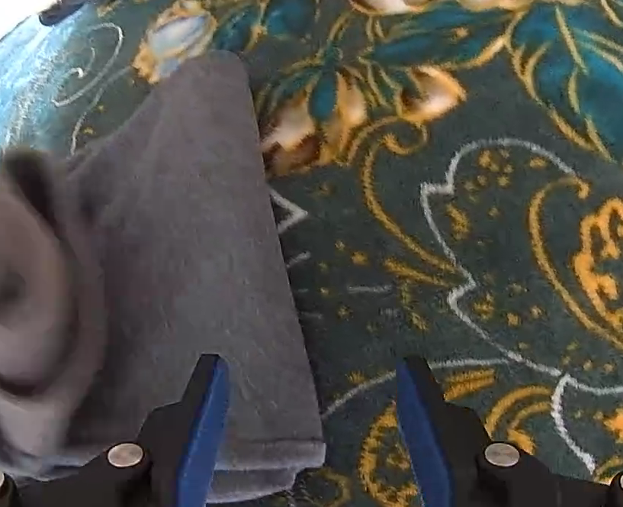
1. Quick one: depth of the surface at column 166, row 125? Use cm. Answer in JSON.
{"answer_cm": 20.8}
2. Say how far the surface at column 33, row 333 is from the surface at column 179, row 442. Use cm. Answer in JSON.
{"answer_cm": 10.4}
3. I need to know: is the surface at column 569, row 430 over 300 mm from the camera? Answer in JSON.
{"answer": false}
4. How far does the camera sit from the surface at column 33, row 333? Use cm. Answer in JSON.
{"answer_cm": 15.0}
